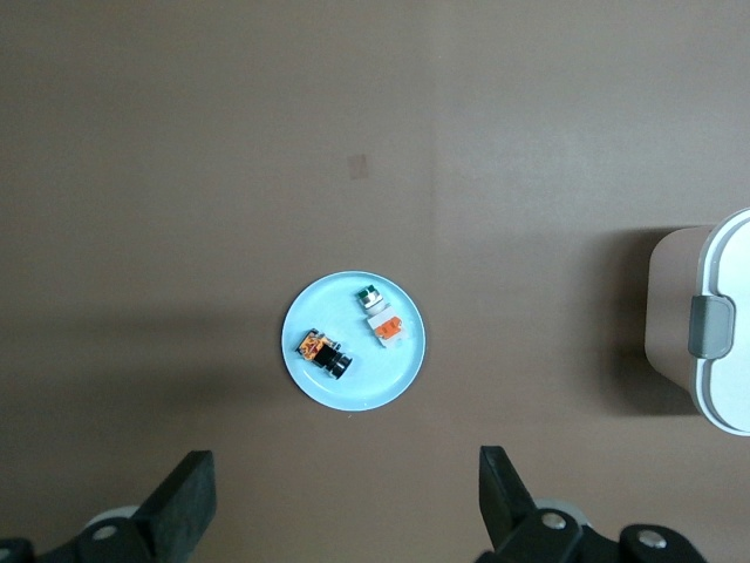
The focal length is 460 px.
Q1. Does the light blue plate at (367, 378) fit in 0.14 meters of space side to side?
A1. No

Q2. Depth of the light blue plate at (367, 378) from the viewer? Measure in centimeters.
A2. 60 centimeters

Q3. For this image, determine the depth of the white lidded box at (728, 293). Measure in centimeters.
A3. 44 centimeters

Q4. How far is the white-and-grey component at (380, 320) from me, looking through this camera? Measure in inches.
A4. 22 inches

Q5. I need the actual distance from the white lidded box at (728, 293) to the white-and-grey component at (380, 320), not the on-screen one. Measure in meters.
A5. 0.37 meters

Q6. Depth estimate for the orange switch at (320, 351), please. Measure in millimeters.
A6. 576 millimeters

